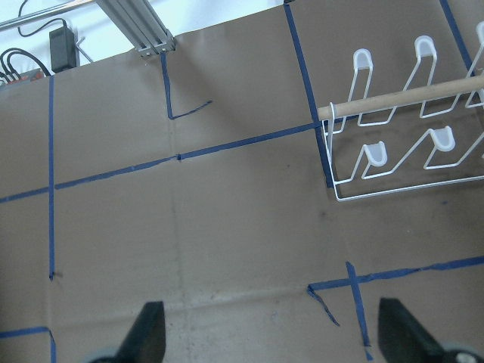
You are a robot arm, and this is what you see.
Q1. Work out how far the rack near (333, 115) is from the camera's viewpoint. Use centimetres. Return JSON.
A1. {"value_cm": 36.5}

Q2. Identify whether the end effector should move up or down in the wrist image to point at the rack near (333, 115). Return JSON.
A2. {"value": "up"}

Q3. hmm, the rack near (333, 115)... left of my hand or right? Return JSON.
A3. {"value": "right"}

